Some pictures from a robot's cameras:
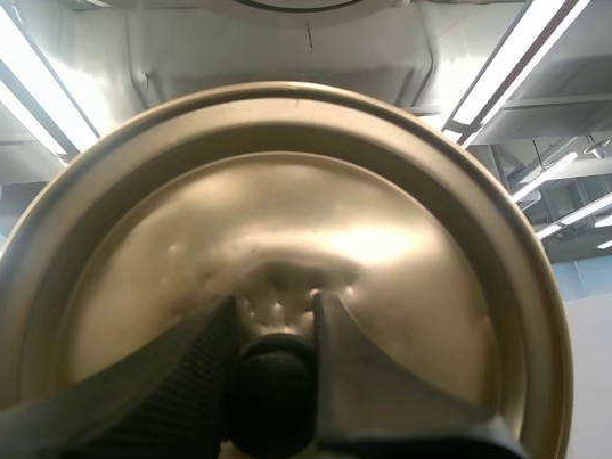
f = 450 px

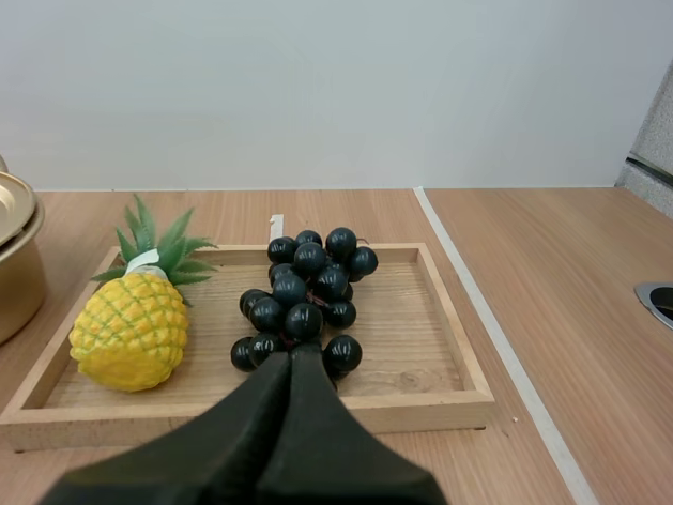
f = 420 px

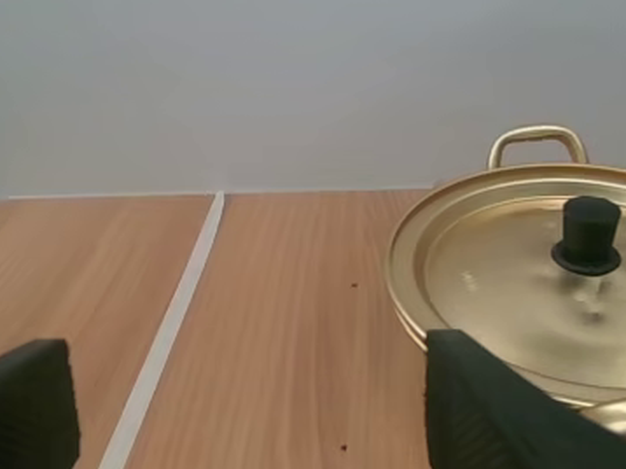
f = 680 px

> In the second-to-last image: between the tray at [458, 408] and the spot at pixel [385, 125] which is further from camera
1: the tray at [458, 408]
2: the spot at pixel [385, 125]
2
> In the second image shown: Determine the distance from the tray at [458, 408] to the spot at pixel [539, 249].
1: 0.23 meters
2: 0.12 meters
1
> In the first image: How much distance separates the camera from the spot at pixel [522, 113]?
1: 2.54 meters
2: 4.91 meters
1
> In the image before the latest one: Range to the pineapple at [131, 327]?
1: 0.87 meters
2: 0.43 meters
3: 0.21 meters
3
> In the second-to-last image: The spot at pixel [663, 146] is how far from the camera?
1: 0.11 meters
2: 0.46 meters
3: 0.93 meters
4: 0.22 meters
2
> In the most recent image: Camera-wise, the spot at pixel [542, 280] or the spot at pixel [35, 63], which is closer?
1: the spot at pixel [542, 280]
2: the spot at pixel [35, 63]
1
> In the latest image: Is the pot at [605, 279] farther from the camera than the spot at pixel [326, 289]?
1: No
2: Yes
1
